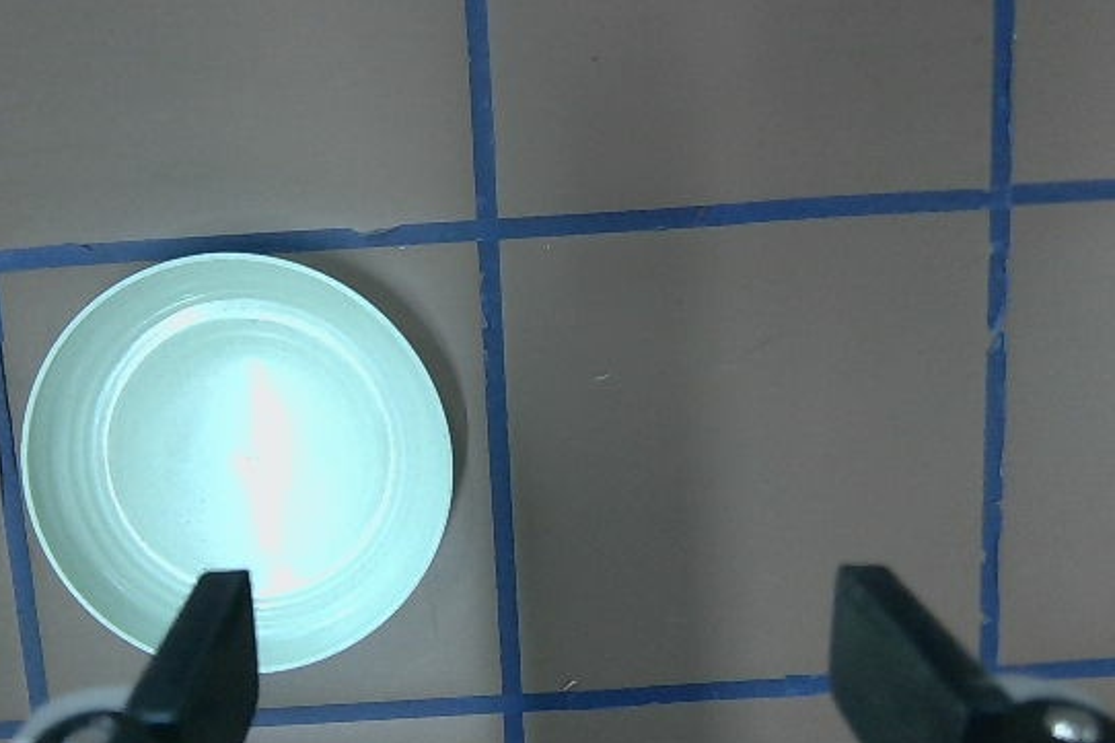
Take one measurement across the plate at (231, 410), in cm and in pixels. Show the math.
Real size: about 19.9 cm
Opposite edges: (26, 424), (452, 494)
Apparent size = sqrt((452 - 26)^2 + (494 - 424)^2) = 432 px
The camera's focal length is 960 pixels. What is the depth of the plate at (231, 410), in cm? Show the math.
Distance = focal length * real size / apparent size = 960 * 19.9 / 432 = 44.2 cm
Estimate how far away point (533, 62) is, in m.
0.440
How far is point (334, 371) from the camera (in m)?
0.454
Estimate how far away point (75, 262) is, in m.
0.454
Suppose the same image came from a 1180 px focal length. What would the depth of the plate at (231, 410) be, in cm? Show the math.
Distance = focal length * real size / apparent size = 1180 * 19.9 / 432 = 54.4 cm
